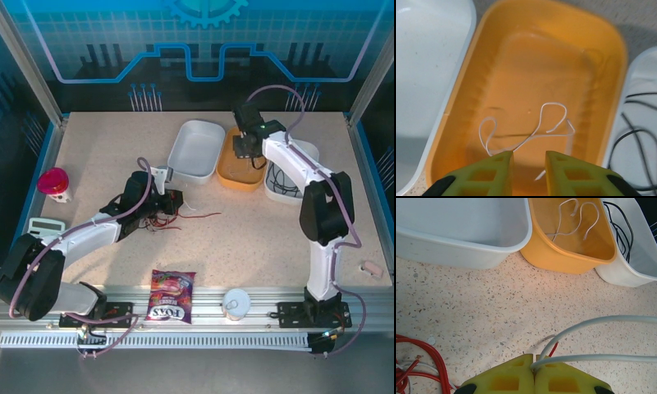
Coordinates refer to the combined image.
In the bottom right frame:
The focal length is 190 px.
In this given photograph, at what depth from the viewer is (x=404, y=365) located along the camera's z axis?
0.165 metres

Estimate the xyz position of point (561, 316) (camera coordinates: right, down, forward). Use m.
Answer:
(0.052, 0.030, 0.274)

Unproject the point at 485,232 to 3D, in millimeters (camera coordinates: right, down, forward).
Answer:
(-57, -88, 260)

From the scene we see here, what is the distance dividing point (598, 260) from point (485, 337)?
0.597 feet

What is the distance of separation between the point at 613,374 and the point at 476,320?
224 mm

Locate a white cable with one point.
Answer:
(628,319)

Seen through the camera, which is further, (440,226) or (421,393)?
(440,226)

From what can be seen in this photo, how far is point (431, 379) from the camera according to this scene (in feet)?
0.558

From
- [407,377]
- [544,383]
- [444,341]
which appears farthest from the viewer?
[444,341]

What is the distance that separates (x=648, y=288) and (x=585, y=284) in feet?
0.729

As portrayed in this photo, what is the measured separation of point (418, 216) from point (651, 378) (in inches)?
17.14

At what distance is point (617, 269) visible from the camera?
1.029 ft

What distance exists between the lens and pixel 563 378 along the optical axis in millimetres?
70

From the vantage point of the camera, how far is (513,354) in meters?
0.216

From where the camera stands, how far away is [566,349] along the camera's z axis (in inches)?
10.07

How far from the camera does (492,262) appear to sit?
0.692 feet

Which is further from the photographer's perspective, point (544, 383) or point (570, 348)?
point (570, 348)

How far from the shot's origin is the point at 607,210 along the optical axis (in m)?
0.452
